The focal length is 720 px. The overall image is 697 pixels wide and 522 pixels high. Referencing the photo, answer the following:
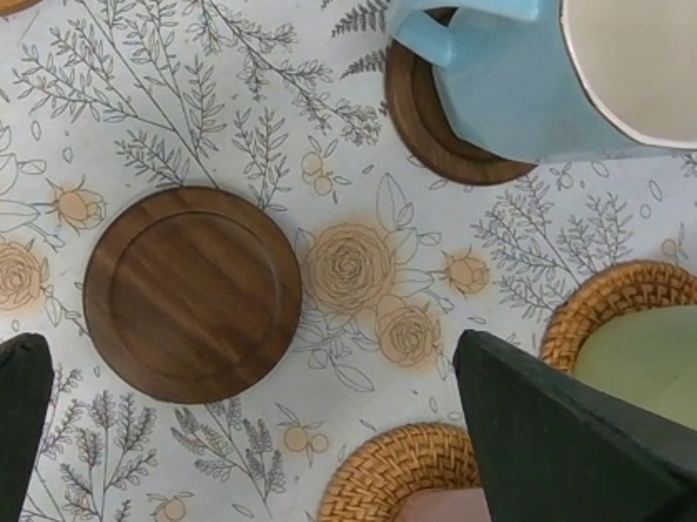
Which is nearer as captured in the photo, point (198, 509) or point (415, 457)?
point (198, 509)

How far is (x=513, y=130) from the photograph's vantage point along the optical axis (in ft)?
0.873

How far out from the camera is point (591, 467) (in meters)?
0.095

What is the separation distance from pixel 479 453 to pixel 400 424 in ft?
0.630

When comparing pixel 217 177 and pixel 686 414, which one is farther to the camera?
pixel 217 177

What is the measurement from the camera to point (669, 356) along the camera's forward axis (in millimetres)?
286

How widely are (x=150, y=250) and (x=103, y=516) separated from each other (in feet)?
0.373

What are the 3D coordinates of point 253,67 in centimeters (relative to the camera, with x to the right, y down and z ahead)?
(-4.0, -8.1, 29.9)

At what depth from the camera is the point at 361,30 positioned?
31.3cm

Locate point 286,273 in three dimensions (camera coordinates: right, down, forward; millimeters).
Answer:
(-27, 5, 302)

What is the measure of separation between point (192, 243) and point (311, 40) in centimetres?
10.1

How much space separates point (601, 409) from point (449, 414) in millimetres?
239

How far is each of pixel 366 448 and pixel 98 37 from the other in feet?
0.684

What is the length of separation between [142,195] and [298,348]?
93 millimetres

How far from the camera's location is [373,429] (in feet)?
1.068

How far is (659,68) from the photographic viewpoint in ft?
0.868

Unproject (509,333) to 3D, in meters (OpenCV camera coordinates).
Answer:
(0.073, 0.033, 0.344)

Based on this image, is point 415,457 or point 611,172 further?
point 611,172

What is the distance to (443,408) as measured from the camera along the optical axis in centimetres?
33.6

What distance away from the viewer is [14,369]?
122 millimetres

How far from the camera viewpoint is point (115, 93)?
28.2 centimetres

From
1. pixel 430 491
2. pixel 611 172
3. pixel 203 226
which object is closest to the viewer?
pixel 203 226

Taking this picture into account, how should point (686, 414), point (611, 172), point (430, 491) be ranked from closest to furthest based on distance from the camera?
point (686, 414) → point (430, 491) → point (611, 172)
